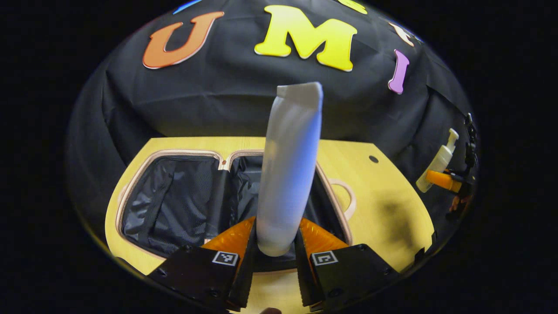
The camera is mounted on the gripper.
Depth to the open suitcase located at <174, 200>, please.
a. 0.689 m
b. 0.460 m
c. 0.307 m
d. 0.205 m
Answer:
d.
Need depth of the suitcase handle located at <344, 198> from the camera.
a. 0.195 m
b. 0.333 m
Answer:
b.
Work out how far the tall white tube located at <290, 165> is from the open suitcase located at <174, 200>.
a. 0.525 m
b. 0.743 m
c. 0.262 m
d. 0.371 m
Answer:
c.
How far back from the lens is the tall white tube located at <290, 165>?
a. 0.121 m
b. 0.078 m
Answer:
b.
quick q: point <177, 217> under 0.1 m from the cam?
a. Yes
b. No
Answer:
b.
